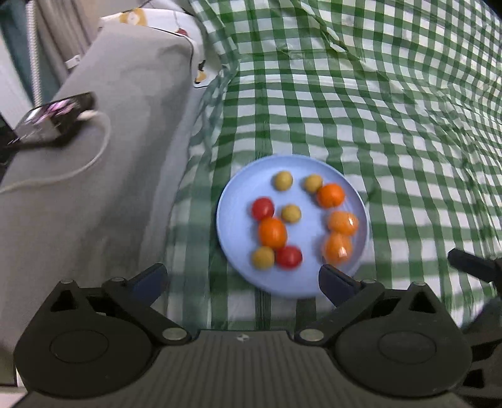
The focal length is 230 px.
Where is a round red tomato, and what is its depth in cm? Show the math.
Pixel: (262, 208)
Edge pixels: (251, 212), (273, 204)
Size in pixels = √((273 − 251)² + (212 − 204)²) = 23 px
Physical size ≈ 2.9 cm
Depth = focal length × physical size ÷ size in pixels = 230 × 2.9 ÷ 23 = 29.0 cm
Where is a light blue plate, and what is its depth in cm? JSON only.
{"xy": [236, 225], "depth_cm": 29.1}
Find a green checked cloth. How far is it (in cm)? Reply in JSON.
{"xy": [387, 92], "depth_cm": 42.8}
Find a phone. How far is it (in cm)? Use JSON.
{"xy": [56, 122], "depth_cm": 17.9}
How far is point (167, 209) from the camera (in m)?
0.32
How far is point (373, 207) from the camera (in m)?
0.31
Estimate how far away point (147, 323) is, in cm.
6.2
